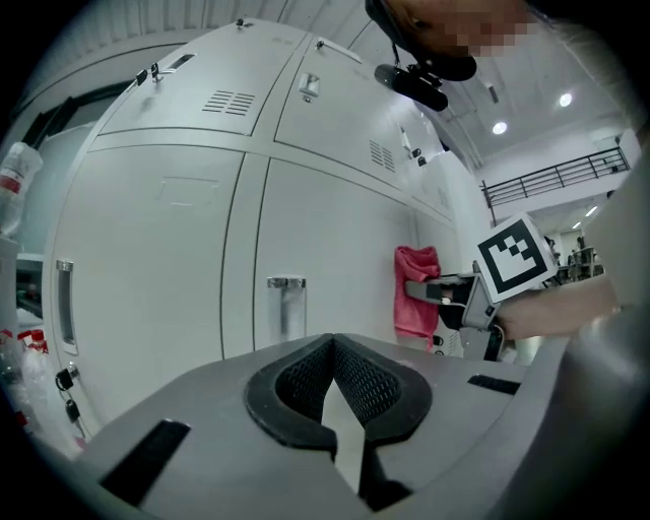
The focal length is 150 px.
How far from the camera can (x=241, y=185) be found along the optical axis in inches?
5.72

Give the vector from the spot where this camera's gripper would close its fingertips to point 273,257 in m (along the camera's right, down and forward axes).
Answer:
(-0.063, -0.056, 0.045)

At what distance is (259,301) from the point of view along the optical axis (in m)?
0.143

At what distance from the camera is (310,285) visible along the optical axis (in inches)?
6.72

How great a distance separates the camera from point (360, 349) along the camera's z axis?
0.083m

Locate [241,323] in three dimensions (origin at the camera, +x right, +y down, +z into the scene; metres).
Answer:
(-0.083, 0.062, 0.132)

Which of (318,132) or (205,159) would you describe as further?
(318,132)

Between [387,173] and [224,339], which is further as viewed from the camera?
[387,173]

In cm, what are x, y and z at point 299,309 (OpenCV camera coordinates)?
(-3.0, 5.4, 16.1)

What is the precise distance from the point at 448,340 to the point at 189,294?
553 millimetres

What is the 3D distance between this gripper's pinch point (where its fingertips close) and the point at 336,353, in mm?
18

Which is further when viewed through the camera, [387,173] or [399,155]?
[399,155]

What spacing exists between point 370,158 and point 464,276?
249mm

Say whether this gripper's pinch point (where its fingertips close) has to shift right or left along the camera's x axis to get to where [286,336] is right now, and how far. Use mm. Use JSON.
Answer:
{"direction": "left", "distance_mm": 50}

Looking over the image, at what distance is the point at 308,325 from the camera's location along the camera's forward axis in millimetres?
163

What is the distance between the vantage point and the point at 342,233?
20.0cm

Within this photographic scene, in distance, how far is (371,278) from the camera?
214 millimetres

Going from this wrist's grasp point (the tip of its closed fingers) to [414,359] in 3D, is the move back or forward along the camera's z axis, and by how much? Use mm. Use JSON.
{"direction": "back", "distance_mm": 41}

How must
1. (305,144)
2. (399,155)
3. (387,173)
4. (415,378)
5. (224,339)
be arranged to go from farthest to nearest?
1. (399,155)
2. (387,173)
3. (305,144)
4. (224,339)
5. (415,378)

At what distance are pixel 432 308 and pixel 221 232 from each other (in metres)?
0.294

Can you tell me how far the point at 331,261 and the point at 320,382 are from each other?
0.426 feet

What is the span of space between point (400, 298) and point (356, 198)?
0.172 meters

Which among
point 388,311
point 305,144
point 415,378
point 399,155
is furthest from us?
point 399,155

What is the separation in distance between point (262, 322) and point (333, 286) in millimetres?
90

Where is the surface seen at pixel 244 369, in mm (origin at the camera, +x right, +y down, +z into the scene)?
(-41, 54, 61)

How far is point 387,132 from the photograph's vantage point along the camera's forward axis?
1.004 feet

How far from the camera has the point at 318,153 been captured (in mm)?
198
